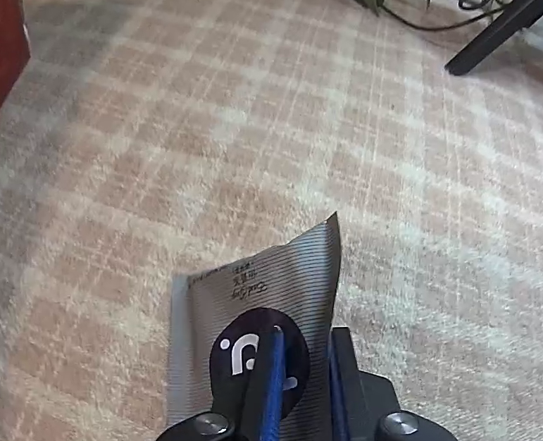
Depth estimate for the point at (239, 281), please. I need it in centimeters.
13.8 cm
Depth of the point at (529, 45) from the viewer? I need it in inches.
13.6 in
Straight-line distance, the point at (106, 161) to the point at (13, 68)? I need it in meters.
0.099 m
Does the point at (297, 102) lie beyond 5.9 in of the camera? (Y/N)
Y
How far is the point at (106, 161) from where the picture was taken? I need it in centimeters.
19.2 cm
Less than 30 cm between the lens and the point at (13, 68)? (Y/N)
Y
